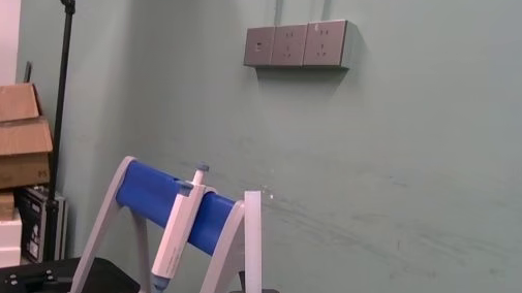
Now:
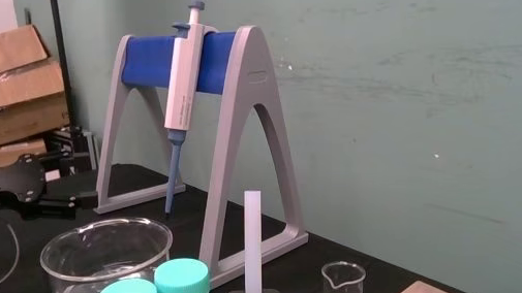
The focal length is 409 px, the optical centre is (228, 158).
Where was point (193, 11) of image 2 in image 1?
[198, 173]
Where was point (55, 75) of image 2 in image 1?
[42, 134]
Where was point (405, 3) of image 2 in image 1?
[382, 173]
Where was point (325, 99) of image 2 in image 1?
[299, 234]
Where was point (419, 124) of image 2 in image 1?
[381, 282]
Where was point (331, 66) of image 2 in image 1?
[309, 207]
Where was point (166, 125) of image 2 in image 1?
[154, 269]
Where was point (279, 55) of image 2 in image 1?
[263, 182]
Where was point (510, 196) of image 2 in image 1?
out of view
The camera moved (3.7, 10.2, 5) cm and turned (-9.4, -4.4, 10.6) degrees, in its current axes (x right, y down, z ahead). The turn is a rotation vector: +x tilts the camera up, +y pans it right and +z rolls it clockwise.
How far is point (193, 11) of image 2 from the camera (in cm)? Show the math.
Same point in image 1: (198, 173)
Lens distortion: small
With the camera's turn undone = (198, 173) rotated by (9.4, 4.4, -10.6) degrees = (226, 108)
Shift in y = 108 - 11 = 97 px
Pixels from centre = 108 - 158 = -50 px
Depth = (focal length × move down - pixels from centre × move ahead) / shift = (409 × 10.2 - (-50) × 5) / 97 = (4171.8 - (-250)) / 97 = 4421.8 / 97 = 45.6 cm
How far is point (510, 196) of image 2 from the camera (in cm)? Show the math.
Same point in image 1: out of view, so can't triangulate
Depth by eye ≈ 59.5 cm
